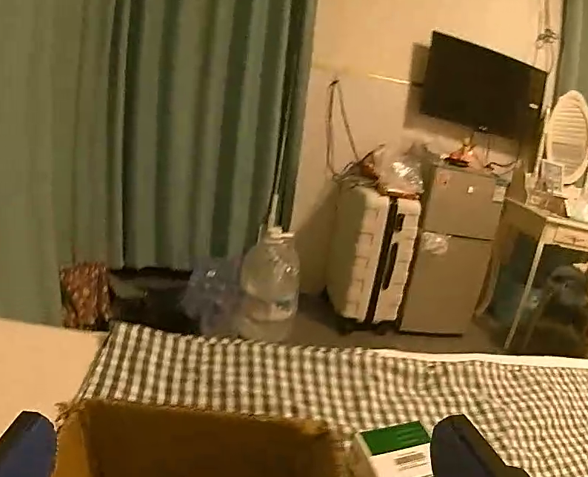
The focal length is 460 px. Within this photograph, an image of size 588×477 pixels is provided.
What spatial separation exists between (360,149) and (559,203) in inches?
41.84

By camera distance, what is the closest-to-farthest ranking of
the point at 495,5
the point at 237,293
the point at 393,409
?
1. the point at 393,409
2. the point at 237,293
3. the point at 495,5

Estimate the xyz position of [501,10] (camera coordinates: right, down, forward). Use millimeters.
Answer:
(1111, -1212, 2007)

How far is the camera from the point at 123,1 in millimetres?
1790

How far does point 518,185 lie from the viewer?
2.15 m

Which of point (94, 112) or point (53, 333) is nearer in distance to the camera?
point (53, 333)

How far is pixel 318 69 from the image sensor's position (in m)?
2.04

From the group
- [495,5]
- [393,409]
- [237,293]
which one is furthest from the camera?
[495,5]

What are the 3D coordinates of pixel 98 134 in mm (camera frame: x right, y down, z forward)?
(-858, -486, 1879)

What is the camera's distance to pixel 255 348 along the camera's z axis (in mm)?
645

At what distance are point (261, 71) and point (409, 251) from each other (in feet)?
3.47

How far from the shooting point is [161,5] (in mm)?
1884

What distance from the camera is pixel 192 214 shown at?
220.8cm

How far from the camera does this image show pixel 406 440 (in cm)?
44.4

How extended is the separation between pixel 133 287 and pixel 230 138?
32.62 inches

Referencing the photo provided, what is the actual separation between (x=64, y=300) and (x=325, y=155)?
1.33m

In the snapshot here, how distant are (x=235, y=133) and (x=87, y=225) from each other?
806mm

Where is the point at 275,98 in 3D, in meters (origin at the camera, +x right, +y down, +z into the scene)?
(-0.074, -0.657, 2.073)

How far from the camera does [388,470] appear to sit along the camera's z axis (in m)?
0.40

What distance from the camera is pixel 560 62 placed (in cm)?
209.8

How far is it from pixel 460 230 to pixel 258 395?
5.211ft

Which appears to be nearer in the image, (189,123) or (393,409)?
(393,409)

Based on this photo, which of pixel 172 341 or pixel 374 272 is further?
pixel 374 272
